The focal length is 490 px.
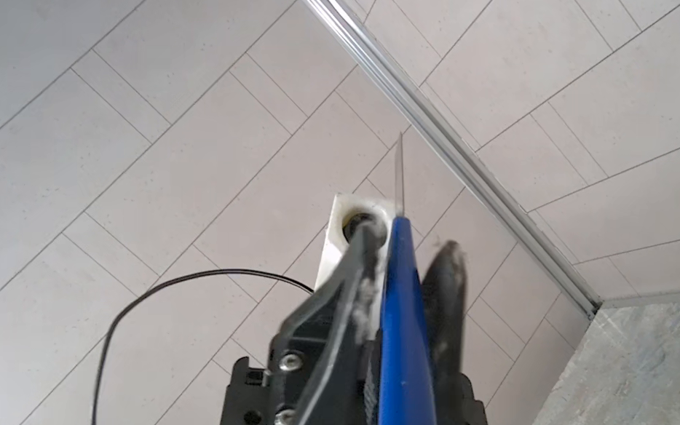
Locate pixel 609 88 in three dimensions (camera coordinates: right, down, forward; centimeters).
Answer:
(31.7, -13.2, 57.0)

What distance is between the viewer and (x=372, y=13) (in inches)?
31.12

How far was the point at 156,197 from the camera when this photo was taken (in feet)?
2.419

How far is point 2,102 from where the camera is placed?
28.63 inches

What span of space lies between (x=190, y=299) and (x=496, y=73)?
51.2 cm

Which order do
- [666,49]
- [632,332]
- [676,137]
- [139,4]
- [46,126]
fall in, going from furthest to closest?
[139,4], [46,126], [632,332], [676,137], [666,49]

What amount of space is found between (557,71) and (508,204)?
265 mm

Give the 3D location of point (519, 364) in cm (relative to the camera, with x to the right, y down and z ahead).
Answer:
(31.2, 24.7, 79.0)

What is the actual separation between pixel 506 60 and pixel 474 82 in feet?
0.235

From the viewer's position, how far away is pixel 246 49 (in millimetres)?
812

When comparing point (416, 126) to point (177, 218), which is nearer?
point (177, 218)

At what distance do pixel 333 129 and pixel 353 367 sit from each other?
69.7 centimetres

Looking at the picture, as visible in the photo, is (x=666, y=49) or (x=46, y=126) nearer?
(x=666, y=49)

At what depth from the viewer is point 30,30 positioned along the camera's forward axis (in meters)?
0.757

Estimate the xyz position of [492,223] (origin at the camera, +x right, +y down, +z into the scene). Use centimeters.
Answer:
(26.8, 2.2, 83.7)

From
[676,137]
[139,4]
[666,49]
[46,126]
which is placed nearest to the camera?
[666,49]

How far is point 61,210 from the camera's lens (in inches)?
27.91

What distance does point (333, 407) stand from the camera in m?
0.138

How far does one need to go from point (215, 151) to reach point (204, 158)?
0.059 ft

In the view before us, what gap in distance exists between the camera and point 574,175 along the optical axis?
2.281 ft

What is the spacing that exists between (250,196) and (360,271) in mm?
646

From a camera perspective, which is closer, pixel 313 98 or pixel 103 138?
pixel 103 138

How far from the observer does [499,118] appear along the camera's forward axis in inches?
28.78
